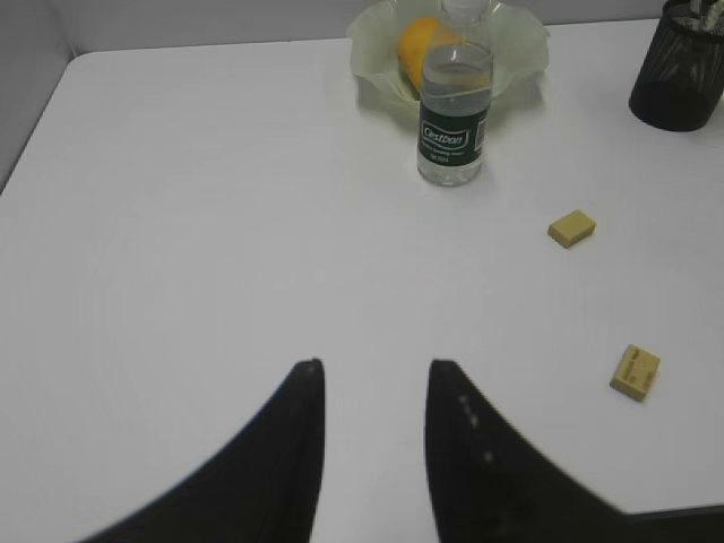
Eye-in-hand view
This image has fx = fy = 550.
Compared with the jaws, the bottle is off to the right.
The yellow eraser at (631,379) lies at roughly 36.3cm from the camera.
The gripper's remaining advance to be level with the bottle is 35.2cm.
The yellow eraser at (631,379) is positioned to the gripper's right.
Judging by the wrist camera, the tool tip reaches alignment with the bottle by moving up.
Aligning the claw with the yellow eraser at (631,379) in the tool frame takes 17.1cm to the right and 13.5cm down.
